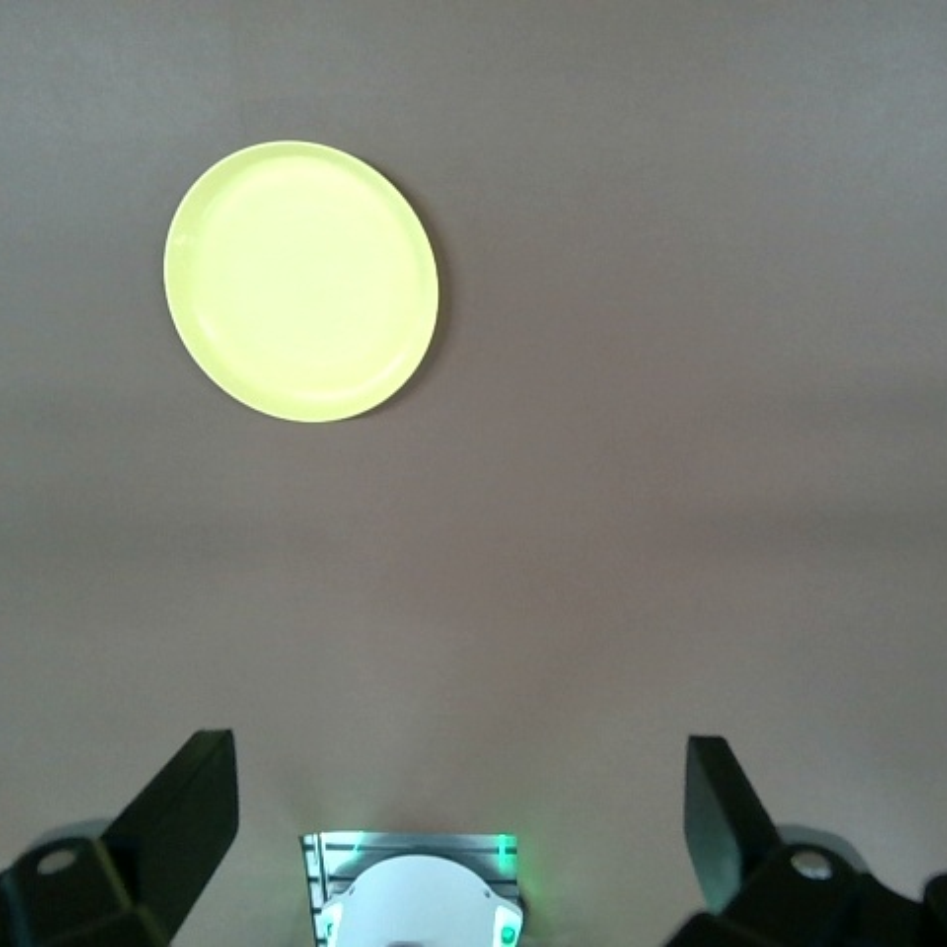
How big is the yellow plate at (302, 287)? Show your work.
Actual span ≈ 18.5 cm
Opposite edges: (300, 143), (300, 419)
Span in the image = 419 − 143 = 276 px
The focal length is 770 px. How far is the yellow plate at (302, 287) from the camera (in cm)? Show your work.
Depth = focal length × actual span / span in the image = 770 × 18.5 / 276 = 51.6 cm
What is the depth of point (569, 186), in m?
0.506
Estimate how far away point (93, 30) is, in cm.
48.0
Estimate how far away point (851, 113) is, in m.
0.487
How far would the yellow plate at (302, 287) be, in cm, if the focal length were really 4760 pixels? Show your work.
Depth = focal length × actual span / span in the image = 4760 × 18.5 / 276 = 319.1 cm
